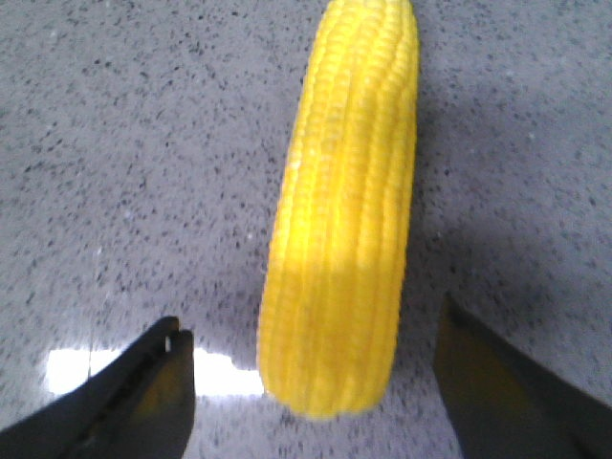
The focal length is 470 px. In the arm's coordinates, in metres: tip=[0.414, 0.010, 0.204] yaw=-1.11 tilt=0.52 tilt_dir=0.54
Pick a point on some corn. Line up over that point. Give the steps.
Corn: at (337, 262)
Where the gripper would land: (320, 333)
Gap right in the picture ≈ 0.006 m
Gap up in the picture ≈ 0.024 m
Picture right, in the arm's axes = (cos(yaw), sin(yaw)) = (cos(-1.11), sin(-1.11)) = (0.445, -0.896)
Picture up, in the arm's axes = (-sin(yaw), cos(yaw)) = (0.896, 0.445)
Move = gap right × picture right + gap up × picture up = 0.006 × (0.445, -0.896) + 0.024 × (0.896, 0.445) = (0.024, 0.005) m
Target = tip + move = (0.414, 0.010) + (0.024, 0.005) = (0.438, 0.015) m
Distance to move = √(0.024² + 0.005²) = 0.025 m
Lined up already (within 0.02 m)? 0.025 ≥ 0.02, so no
